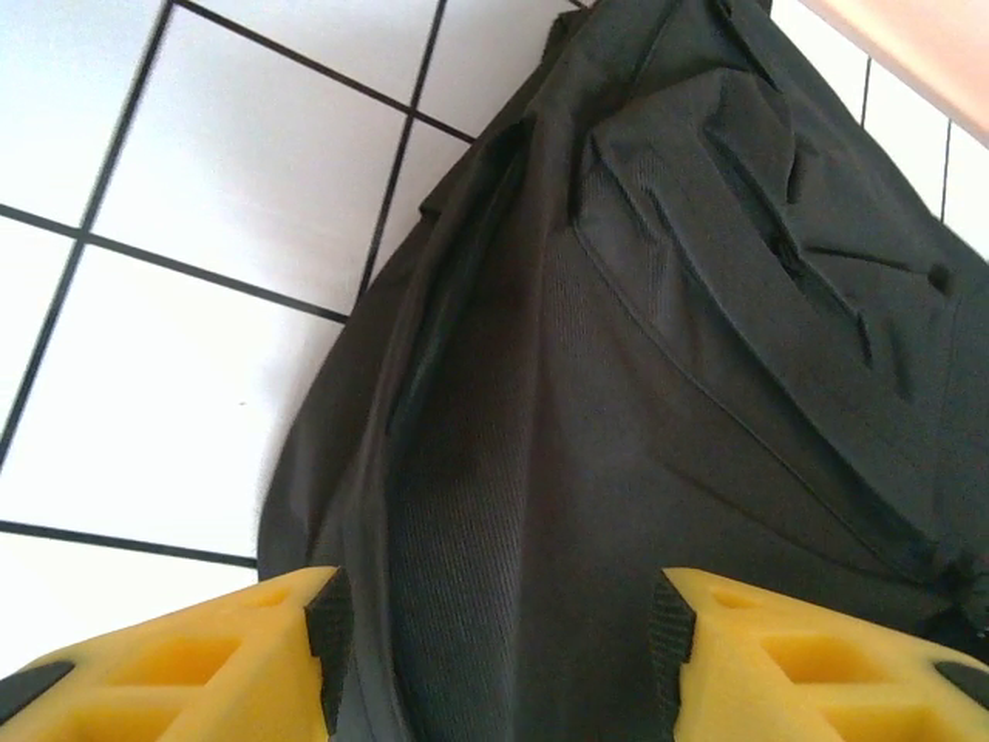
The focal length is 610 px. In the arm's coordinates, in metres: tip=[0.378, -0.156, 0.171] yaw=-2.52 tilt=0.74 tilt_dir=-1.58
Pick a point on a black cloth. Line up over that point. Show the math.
Black cloth: pixel (674, 328)
Spot straight below the gripper: (317, 513)
Gap right in the image ≈ 0.161 m
Gap up in the image ≈ 0.077 m
Image right, in the arm's axes = (cos(yaw), sin(yaw)) = (cos(-2.52), sin(-2.52)) = (-0.813, -0.582)
Image up, in the arm's axes = (-sin(yaw), cos(yaw)) = (0.582, -0.813)
Move = gap right · image right + gap up · image up = 0.161 · (-0.813, -0.582) + 0.077 · (0.582, -0.813) = (-0.086, -0.156) m
Goal = tip + move = (0.378, -0.156) + (-0.086, -0.156) = (0.292, -0.312) m
Length of the move = √((-0.086)² + (-0.156)²) = 0.178 m
Lined up to begin with (within 0.02 m)? 0.178 ≥ 0.02, so no
